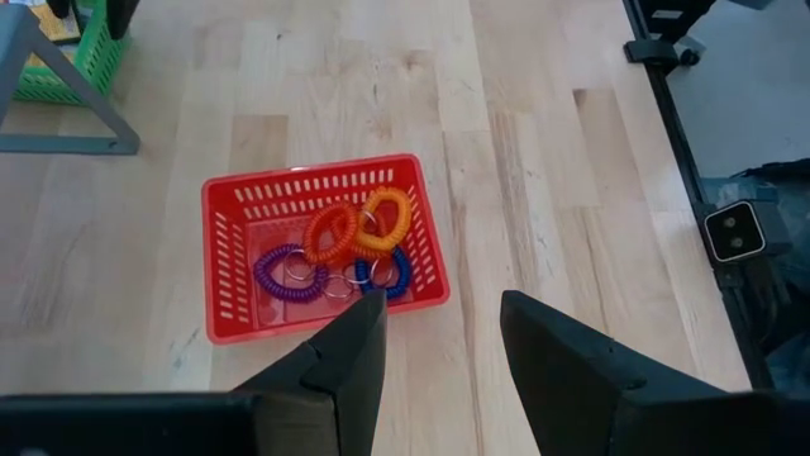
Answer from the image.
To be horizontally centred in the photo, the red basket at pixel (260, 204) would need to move right.
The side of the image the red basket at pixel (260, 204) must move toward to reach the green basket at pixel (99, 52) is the left.
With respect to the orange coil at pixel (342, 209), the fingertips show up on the right side of the frame.
